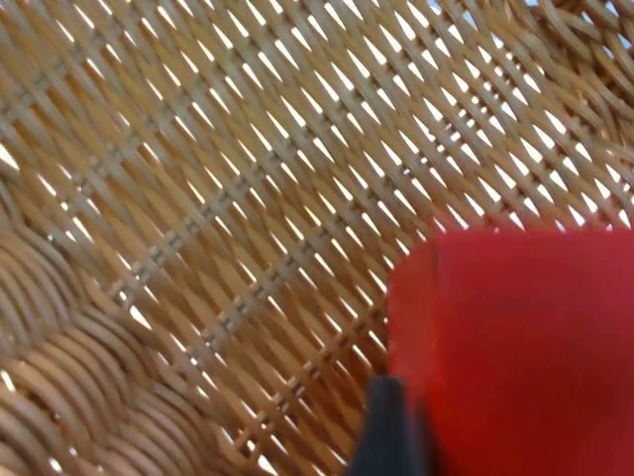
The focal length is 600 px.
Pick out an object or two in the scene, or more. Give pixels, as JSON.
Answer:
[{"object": "red cube", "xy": [515, 346]}]

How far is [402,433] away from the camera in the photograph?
9.2cm

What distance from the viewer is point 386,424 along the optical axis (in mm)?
95

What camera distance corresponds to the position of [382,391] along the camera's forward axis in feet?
0.35

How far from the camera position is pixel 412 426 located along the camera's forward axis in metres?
0.10
